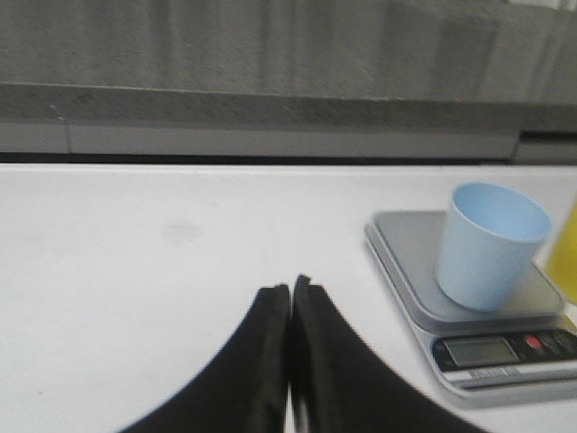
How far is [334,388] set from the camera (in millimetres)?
75

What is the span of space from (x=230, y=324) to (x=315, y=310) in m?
0.327

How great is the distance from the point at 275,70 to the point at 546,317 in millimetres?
421

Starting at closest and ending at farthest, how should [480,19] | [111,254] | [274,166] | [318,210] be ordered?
[111,254], [318,210], [274,166], [480,19]

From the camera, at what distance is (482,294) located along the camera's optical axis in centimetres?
40.4

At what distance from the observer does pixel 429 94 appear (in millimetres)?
645

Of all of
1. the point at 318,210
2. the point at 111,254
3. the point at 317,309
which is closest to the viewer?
the point at 317,309

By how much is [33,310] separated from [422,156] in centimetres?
51.1

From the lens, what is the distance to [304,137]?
2.093 feet

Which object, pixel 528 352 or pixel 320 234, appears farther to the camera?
pixel 320 234

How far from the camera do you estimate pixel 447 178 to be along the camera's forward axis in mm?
673

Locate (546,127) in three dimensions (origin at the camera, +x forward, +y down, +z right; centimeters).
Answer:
(68.6, -12.2, 35.3)

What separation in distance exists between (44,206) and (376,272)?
34.5 centimetres

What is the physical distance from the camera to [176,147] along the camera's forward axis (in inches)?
24.08

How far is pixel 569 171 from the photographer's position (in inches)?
28.79

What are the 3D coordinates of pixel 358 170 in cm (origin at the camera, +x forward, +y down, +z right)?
(66.3, -6.2, 9.4)

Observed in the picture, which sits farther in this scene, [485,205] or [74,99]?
[74,99]

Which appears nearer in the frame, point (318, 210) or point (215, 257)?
point (215, 257)

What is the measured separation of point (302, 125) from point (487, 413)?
1.219 feet

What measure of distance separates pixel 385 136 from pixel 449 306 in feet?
0.994

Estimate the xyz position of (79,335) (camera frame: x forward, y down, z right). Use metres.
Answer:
(0.395, 0.092, -0.163)

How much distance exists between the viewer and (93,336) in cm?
39.6

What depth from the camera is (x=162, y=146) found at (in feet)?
1.993
